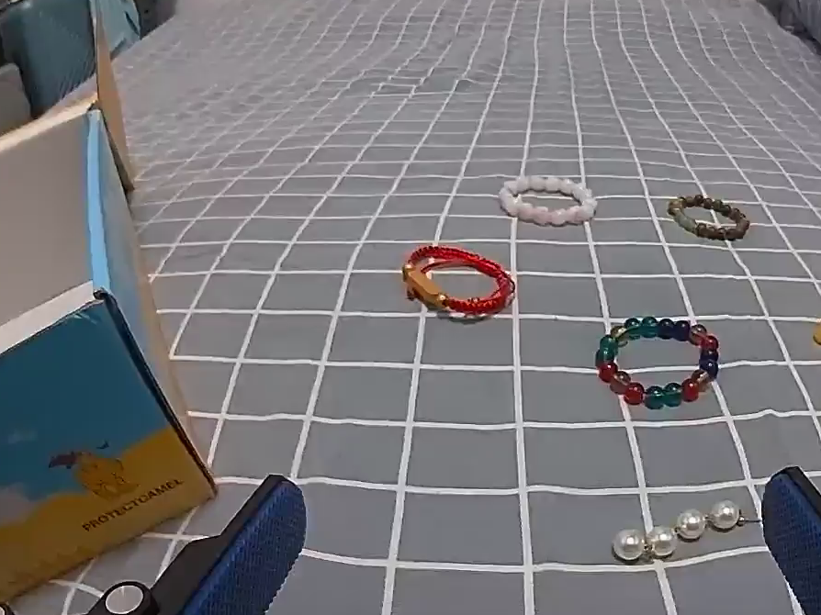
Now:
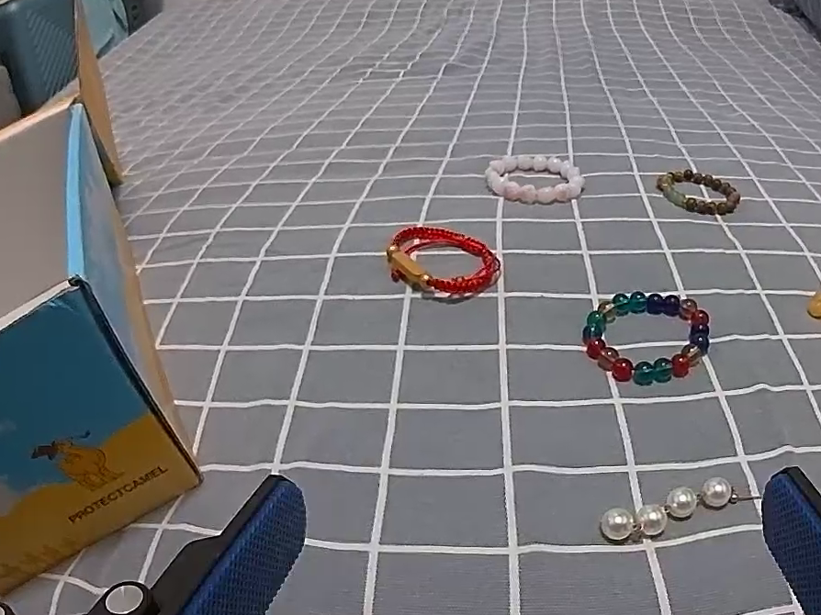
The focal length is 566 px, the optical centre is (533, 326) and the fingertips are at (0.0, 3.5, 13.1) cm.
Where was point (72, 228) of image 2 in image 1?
[95, 239]
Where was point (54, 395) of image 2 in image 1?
[75, 406]
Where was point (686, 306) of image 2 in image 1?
[696, 331]
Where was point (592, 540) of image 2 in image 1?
[605, 559]
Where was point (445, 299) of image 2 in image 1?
[460, 319]
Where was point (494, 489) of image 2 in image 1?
[509, 509]
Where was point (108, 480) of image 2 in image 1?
[124, 490]
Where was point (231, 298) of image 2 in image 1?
[246, 311]
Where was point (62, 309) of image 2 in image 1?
[87, 322]
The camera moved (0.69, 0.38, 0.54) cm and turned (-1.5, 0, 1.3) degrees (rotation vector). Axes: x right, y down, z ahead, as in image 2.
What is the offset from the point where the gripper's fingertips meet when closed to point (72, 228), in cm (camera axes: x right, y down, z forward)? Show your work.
Match in image 1: (95, 239)
Lens distortion: too large to triangulate
Depth ≈ 15.4 cm
Right of the camera ≈ -17.0 cm
Down from the camera ≈ -3.6 cm
From the fingertips = (right, down, depth) - fingertips = (-17.0, -3.6, 15.4) - (0.0, 3.5, 13.1) = (-17.0, -7.1, 2.3) cm
Between the fingers? no
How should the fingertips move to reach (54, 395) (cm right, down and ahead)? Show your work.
Match in image 1: (75, 406)
Lens distortion: too large to triangulate
Depth ≈ 14.0 cm
Right of the camera ≈ -16.3 cm
Down from the camera ≈ 2.3 cm
From the fingertips = (right, down, depth) - fingertips = (-16.3, 2.3, 14.0) - (0.0, 3.5, 13.1) = (-16.3, -1.2, 0.9) cm
Between the fingers? no
